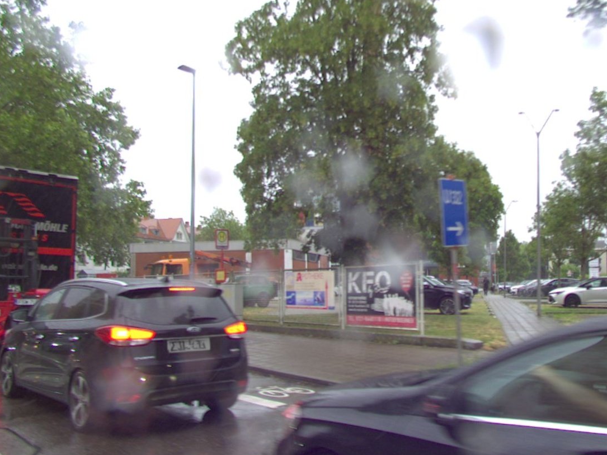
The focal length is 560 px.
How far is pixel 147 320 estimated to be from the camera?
19.2 feet

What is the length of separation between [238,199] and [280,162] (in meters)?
2.83

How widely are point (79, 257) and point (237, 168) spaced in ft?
17.8

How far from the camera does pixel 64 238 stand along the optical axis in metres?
13.6

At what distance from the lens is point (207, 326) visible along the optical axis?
6.14 metres

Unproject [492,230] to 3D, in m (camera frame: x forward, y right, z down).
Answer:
(38.53, 13.39, 0.20)

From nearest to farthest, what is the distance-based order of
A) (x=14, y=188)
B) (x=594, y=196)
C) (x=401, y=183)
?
1. (x=14, y=188)
2. (x=401, y=183)
3. (x=594, y=196)

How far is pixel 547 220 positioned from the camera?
21594 mm

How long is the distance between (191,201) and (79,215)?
6.06 m

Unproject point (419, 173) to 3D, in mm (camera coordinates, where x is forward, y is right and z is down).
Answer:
(15761, 3315, -1511)

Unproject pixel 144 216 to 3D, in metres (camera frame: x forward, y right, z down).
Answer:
(30.69, -8.37, -0.53)

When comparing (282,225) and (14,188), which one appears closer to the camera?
(14,188)

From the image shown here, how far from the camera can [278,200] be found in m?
17.6

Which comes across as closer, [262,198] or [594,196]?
[262,198]

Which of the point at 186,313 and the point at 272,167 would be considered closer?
the point at 186,313

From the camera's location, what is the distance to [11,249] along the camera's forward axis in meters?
12.0

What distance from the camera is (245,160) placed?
19.7m

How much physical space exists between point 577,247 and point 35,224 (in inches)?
1035

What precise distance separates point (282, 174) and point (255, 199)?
1.21 metres

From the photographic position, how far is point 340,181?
1620 cm

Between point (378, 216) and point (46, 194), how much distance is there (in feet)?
30.5

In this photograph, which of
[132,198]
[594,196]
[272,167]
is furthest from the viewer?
[132,198]

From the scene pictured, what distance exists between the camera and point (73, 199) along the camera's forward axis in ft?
45.1
